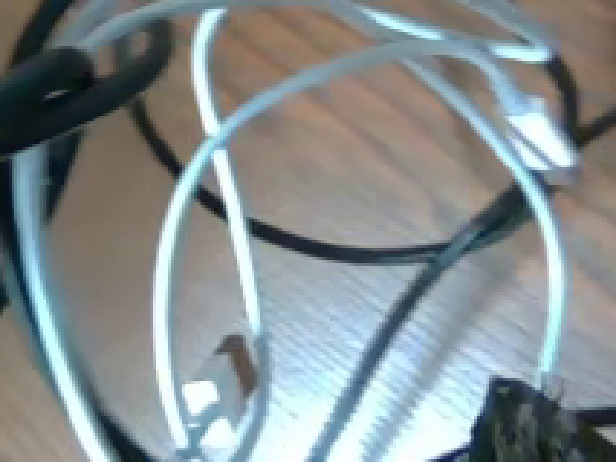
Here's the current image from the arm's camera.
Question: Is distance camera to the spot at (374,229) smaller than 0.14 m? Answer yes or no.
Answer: no

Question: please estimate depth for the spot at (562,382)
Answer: ~0.307 m

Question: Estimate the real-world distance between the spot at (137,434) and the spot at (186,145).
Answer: ~0.116 m

